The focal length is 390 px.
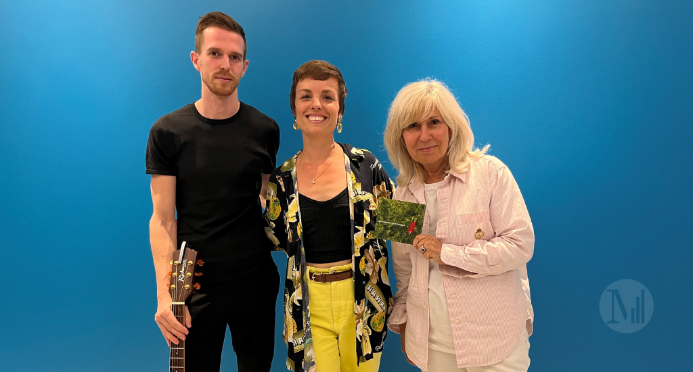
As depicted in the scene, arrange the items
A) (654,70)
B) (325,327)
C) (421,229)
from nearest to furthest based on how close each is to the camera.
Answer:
1. (421,229)
2. (325,327)
3. (654,70)

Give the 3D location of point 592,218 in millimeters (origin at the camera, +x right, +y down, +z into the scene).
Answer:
(1572, 205, 2496)

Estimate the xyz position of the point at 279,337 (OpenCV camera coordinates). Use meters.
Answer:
(-0.47, 1.05, 2.71)

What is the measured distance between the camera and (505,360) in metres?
1.49

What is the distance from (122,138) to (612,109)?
10.3ft

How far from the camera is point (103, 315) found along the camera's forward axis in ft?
8.66

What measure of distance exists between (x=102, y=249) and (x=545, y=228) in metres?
2.92

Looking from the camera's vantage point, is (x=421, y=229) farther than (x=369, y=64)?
No

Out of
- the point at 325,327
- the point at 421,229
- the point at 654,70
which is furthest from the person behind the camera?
the point at 654,70

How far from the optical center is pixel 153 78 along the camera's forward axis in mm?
2535

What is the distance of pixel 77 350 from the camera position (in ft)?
8.66

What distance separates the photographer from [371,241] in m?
1.86

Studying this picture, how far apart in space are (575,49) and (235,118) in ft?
6.86

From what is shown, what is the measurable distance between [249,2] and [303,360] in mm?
2144

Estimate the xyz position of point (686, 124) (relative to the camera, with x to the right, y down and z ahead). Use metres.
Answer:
(2.09, -0.38, 2.40)

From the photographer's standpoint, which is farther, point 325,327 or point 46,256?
point 46,256

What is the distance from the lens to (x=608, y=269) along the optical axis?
251cm

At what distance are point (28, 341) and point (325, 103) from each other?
2.60 meters

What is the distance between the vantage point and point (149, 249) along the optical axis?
2.64 metres

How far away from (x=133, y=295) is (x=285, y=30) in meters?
2.04

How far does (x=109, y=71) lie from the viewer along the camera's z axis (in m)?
2.51

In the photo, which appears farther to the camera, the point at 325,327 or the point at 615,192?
the point at 615,192

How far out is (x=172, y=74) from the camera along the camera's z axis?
100 inches
